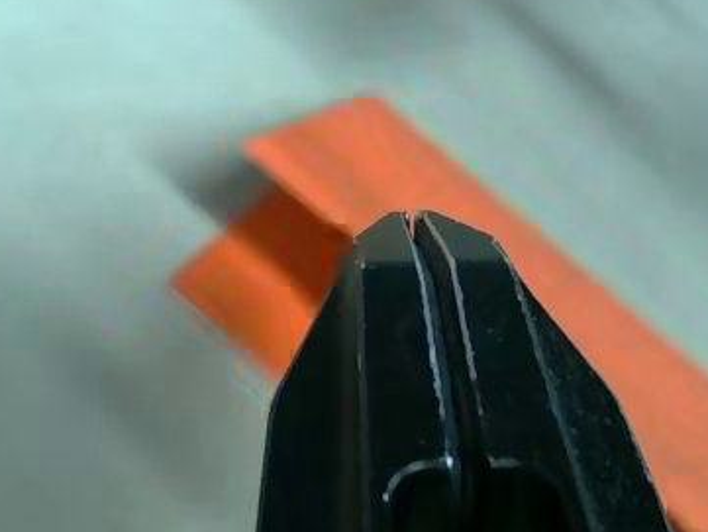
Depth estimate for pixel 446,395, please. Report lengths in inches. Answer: 2.6
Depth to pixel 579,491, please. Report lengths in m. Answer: 0.061
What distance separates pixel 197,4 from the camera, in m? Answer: 0.183
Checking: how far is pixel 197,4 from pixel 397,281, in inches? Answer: 5.3
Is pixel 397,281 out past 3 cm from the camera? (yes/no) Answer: yes
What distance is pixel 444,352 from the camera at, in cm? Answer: 6.9
